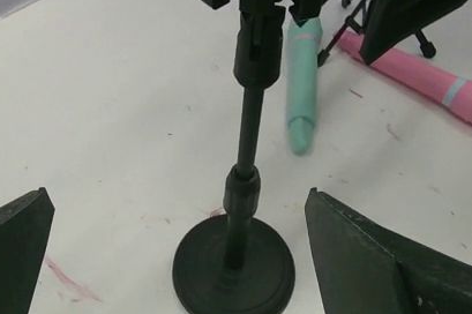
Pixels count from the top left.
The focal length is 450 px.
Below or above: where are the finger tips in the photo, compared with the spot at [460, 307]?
The finger tips appear above the spot at [460, 307] in the photo.
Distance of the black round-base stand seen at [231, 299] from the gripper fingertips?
I estimate 26.0 cm.
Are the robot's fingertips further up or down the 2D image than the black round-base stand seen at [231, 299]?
In the 2D image, the robot's fingertips appear further up.
